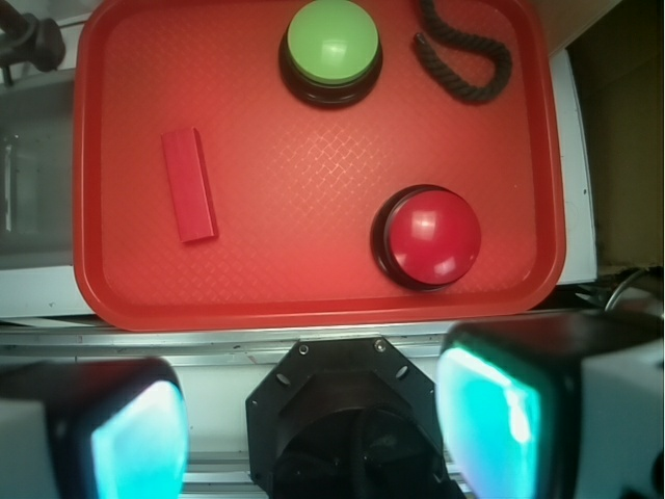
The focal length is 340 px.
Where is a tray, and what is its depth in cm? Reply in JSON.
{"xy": [312, 308], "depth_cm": 28.1}
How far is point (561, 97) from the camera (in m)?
0.297
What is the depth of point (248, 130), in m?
0.289
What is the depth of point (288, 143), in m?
0.290
